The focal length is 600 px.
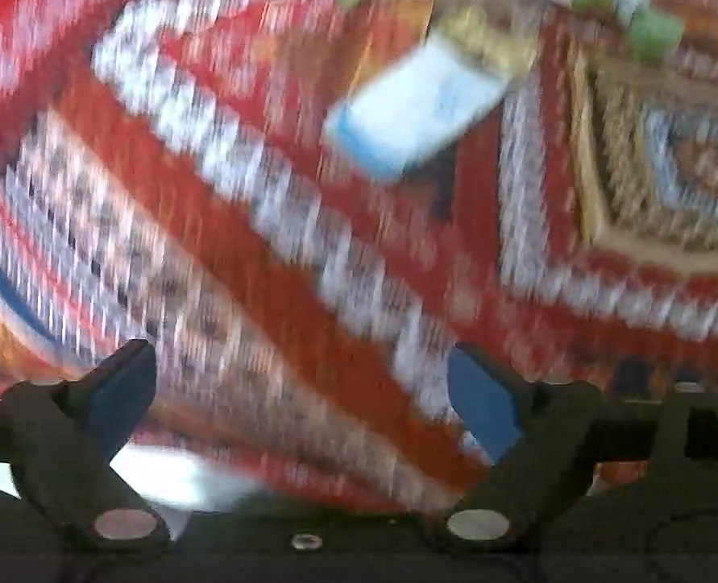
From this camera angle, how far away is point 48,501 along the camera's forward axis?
0.064 metres

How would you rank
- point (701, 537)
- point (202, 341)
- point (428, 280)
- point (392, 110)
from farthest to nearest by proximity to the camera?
point (392, 110)
point (428, 280)
point (202, 341)
point (701, 537)

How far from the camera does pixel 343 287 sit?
0.900 feet

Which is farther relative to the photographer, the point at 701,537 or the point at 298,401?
the point at 298,401

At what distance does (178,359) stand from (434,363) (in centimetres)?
11.1

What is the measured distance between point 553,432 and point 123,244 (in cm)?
23.3

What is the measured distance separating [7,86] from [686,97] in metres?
0.473

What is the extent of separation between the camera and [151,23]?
35.3 centimetres

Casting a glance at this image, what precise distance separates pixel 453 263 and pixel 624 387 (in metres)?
0.104

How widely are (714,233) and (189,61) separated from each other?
34.3 cm

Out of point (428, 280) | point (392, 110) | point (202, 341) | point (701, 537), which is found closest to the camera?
point (701, 537)

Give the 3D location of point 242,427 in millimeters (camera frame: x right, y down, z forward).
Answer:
(-50, 61, 260)

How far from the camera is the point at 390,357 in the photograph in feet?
0.856

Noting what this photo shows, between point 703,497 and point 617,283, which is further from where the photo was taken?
point 617,283

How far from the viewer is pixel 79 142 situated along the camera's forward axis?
0.293 m

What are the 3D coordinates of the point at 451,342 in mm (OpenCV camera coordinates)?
(42, 23, 268)

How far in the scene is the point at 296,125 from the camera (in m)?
0.323

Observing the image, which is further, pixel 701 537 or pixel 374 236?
pixel 374 236

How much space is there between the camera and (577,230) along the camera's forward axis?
0.311 metres

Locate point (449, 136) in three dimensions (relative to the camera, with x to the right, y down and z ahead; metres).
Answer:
(0.052, -0.087, 0.331)

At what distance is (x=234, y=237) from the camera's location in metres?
0.279

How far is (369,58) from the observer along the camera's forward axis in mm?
361
